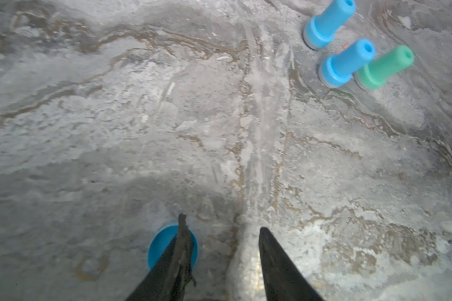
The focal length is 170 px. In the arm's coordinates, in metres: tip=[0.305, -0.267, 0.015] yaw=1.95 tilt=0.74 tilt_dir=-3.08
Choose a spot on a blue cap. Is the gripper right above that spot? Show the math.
Blue cap: pixel (161, 243)
Where the gripper would land: (222, 234)
Offset right in the image ≈ -0.034 m
Offset up in the image ≈ -0.001 m
Image right, in the arm's axes = (cos(yaw), sin(yaw)) = (cos(1.95), sin(1.95)) = (-0.370, 0.929)
Image up, in the arm's axes = (-sin(yaw), cos(yaw)) = (-0.929, -0.370)
Move = offset right * image right + offset up * image up = -0.034 * (-0.370, 0.929) + (-0.001) * (-0.929, -0.370) = (0.014, -0.031) m
Target = tip + move = (0.305, -0.267) + (0.014, -0.031) = (0.319, -0.298) m
Length of the move = sqrt(0.014^2 + (-0.031)^2) = 0.034 m
Lined up (within 0.02 m)? 0.034 >= 0.02, so no
